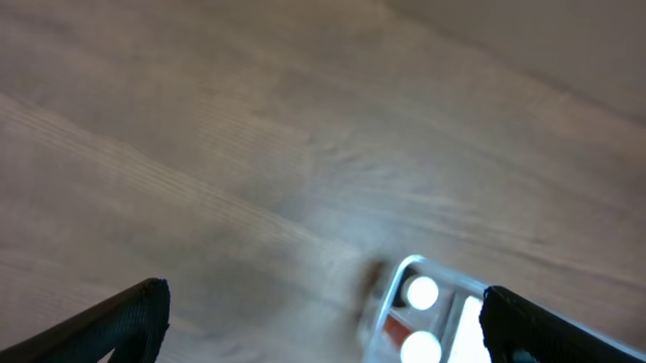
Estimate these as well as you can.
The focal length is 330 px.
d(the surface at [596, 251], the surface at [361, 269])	35.6 cm
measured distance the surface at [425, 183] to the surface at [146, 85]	41.1 cm
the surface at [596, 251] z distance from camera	48.0 cm
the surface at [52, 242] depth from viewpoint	39.6 cm
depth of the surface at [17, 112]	42.1 cm
